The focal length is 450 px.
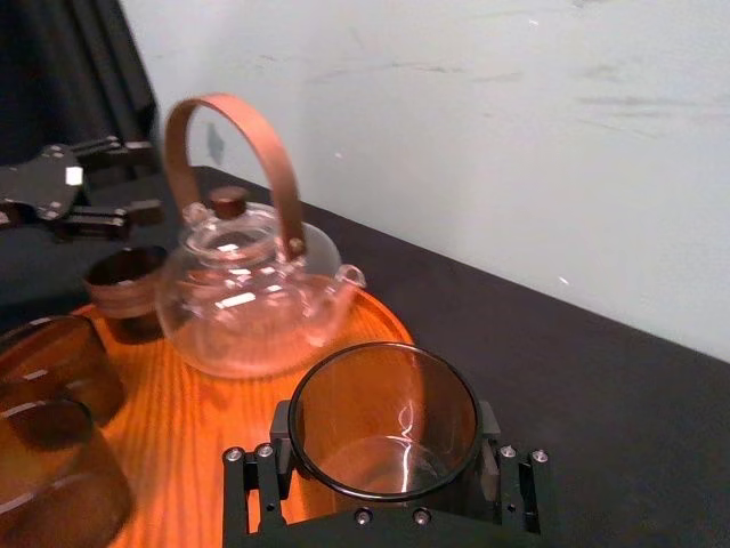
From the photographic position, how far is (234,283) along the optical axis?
0.997 feet

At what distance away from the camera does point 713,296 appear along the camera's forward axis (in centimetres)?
31.4

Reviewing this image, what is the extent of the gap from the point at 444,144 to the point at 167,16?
23.83 inches

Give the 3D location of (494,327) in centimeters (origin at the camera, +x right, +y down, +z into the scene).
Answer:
(10.4, 3.8, 36.8)

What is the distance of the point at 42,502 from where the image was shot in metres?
0.20

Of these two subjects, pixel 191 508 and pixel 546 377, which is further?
pixel 546 377

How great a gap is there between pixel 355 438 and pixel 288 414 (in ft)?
0.16

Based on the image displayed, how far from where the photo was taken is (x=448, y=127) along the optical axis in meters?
0.42

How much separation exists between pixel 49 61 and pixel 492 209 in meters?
0.94

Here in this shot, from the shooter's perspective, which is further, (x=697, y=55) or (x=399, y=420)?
(x=697, y=55)

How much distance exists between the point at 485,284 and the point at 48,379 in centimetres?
34.6

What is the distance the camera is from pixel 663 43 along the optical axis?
0.28m

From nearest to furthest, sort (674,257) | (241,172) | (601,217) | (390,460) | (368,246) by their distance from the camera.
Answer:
1. (390,460)
2. (674,257)
3. (601,217)
4. (368,246)
5. (241,172)

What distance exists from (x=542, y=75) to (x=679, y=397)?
248 millimetres

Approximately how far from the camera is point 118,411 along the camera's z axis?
31.2cm

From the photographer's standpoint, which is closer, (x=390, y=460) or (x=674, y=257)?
(x=390, y=460)

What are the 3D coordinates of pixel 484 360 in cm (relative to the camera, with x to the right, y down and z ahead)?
(8.7, 5.9, 33.5)

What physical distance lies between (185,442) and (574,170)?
0.34 meters

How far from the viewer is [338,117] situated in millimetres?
531

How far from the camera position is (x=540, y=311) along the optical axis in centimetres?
38.2

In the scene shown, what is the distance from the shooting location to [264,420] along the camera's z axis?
0.30 m

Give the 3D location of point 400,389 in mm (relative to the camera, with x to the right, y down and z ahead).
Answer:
(15, 48, 198)

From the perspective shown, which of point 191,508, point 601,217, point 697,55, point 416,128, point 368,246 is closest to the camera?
point 191,508
